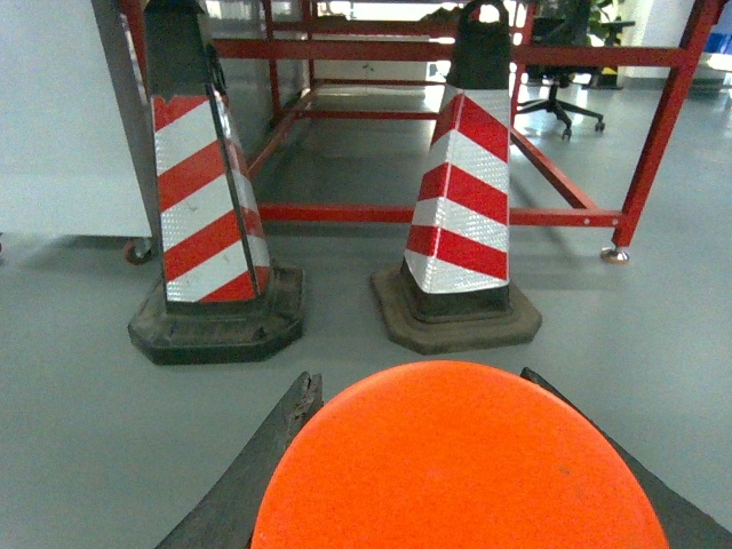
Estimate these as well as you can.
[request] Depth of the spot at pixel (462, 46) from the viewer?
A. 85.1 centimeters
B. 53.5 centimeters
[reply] A
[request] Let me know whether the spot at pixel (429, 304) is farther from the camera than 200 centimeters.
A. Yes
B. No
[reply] B
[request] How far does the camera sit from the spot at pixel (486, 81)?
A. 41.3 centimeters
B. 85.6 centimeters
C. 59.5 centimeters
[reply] B
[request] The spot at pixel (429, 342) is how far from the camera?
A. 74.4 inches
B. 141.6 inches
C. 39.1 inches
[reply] C
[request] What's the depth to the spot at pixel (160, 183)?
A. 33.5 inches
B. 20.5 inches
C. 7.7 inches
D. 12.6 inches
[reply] A
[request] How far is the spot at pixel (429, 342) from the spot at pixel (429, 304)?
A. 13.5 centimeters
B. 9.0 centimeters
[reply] B
